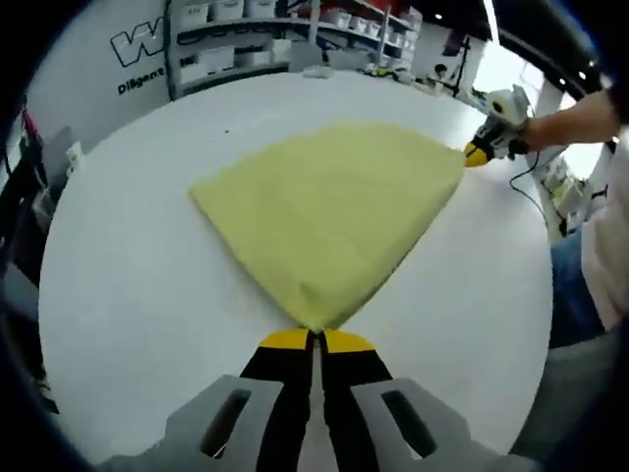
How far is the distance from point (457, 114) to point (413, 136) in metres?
0.659

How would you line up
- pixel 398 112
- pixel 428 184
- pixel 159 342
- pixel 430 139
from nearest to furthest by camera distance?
pixel 159 342 → pixel 428 184 → pixel 430 139 → pixel 398 112

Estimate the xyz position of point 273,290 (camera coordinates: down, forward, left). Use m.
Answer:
(0.039, 0.144, 0.032)

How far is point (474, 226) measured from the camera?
0.208 m

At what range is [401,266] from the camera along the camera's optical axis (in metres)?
0.168

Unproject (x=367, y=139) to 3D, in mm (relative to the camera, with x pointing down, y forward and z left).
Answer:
(-154, 302, -77)

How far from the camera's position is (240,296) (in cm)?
14.3

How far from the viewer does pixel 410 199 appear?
8.50 inches

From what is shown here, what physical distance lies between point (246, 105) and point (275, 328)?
1.631ft

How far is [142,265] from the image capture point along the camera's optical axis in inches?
5.74

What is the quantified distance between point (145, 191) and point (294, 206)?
21.8 centimetres

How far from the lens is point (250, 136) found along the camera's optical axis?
0.298 meters

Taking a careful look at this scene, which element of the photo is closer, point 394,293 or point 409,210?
point 394,293

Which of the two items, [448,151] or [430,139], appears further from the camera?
[430,139]

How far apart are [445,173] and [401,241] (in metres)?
0.174

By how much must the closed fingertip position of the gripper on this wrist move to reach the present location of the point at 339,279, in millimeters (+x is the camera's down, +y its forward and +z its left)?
(-18, 27, -18)

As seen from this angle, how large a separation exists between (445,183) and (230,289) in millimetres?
290

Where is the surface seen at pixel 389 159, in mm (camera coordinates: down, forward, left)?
(-106, 266, -99)

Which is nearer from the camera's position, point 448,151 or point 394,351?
point 394,351

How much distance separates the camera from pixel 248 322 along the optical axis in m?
0.132

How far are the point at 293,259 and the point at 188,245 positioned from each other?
101 millimetres

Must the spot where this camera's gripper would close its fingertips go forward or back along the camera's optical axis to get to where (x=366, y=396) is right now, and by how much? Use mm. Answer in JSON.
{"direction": "back", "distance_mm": 73}

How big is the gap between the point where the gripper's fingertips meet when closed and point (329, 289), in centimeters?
2.7

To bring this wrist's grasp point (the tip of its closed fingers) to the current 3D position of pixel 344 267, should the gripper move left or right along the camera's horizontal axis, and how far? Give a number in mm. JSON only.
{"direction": "right", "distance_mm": 22}

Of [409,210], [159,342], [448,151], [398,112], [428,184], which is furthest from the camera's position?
[398,112]

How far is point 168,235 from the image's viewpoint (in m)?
0.170

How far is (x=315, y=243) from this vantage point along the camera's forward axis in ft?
0.560
